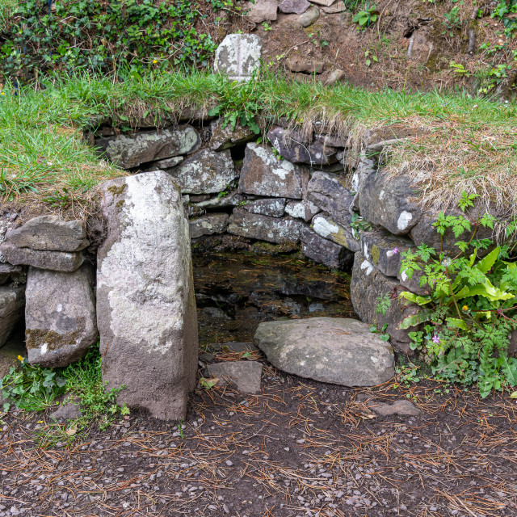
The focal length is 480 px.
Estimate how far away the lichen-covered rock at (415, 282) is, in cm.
290.6
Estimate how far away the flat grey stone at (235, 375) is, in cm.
289.1
